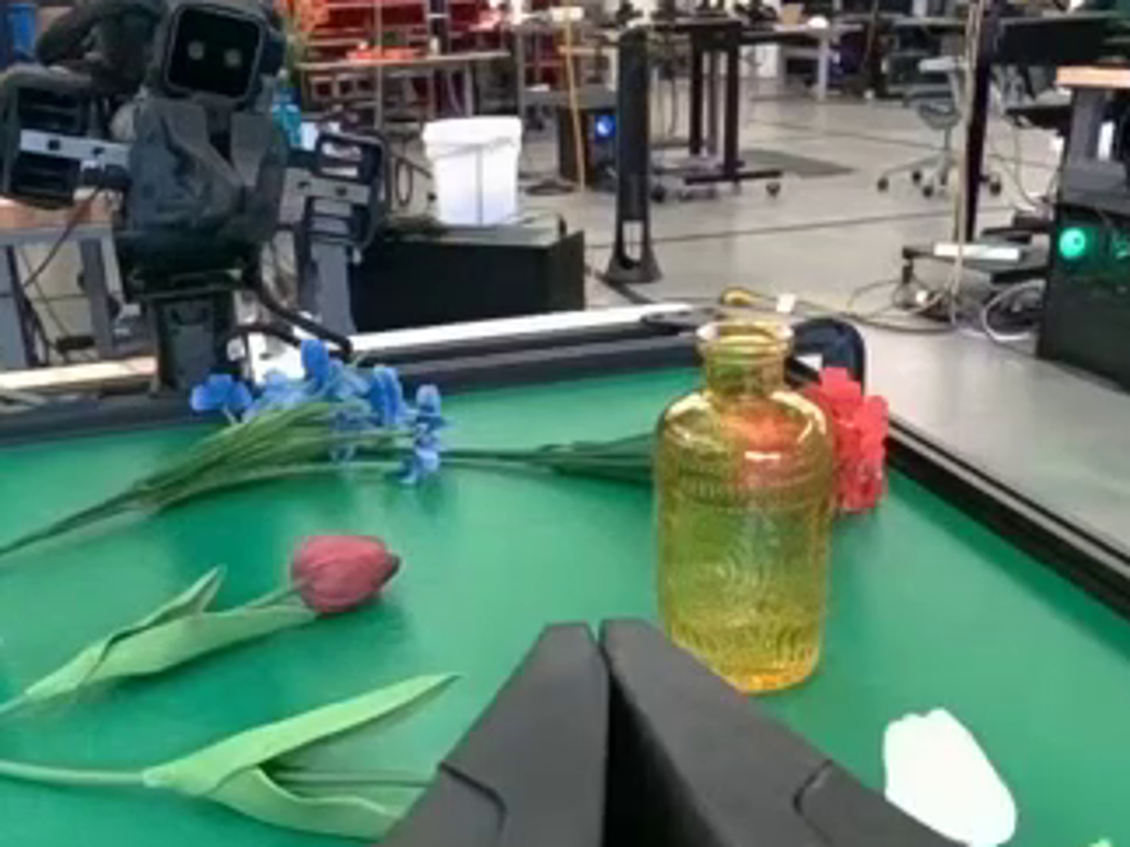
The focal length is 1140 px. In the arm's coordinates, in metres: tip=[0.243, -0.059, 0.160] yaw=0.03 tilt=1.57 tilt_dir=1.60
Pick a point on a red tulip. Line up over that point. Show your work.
Red tulip: at (341, 565)
Where the gripper would land: below the picture
Offset right in the picture ≈ -0.064 m
Offset up in the picture ≈ 0.342 m
Picture right, in the arm's axes = (cos(yaw), sin(yaw)) = (cos(0.03), sin(0.03)) = (1.000, 0.030)
Picture up, in the arm's axes = (-sin(yaw), cos(yaw)) = (-0.030, 1.000)
Move = offset right × picture right + offset up × picture up = -0.064 × (1.000, 0.030) + 0.342 × (-0.030, 1.000) = (-0.074, 0.340) m
New position = tip + move = (0.243, -0.059) + (-0.074, 0.340) = (0.169, 0.281) m
Length of the move = √((-0.074)² + 0.340²) = 0.348 m
Lined up to begin with (within 0.02 m)? 0.348 ≥ 0.02, so no
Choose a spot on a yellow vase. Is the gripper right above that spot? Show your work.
Yellow vase: at (743, 446)
Where the gripper would land: below the picture
Offset right in the picture ≈ 0.085 m
Offset up in the picture ≈ 0.273 m
Picture right, in the arm's axes = (cos(yaw), sin(yaw)) = (cos(0.03), sin(0.03)) = (1.000, 0.030)
Picture up, in the arm's axes = (-sin(yaw), cos(yaw)) = (-0.030, 1.000)
Move = offset right × picture right + offset up × picture up = 0.085 × (1.000, 0.030) + 0.273 × (-0.030, 1.000) = (0.077, 0.276) m
New position = tip + move = (0.243, -0.059) + (0.077, 0.276) = (0.320, 0.217) m
Length of the move = √(0.077² + 0.276²) = 0.287 m
Lined up (within 0.02 m)? 0.287 ≥ 0.02, so no
